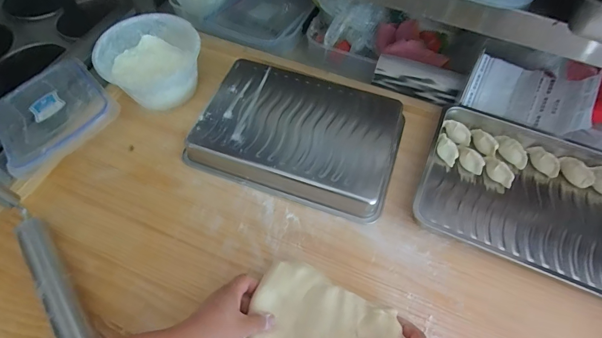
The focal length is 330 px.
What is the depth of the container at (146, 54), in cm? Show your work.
Edges: (92, 62), (197, 62)
True size ≈ 18.3 cm
Apparent size = 197 - 92 = 105 px
Distance = focal length * true size / apparent size = 330 * 18.3 / 105 = 57.5 cm
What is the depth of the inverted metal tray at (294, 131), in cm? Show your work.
Edges: (202, 112), (394, 165)
True size ≈ 32.2 cm
Apparent size = sqrt((394 - 202)^2 + (165 - 112)^2) = 199 px
Distance = focal length * true size / apparent size = 330 * 32.2 / 199 = 53.4 cm
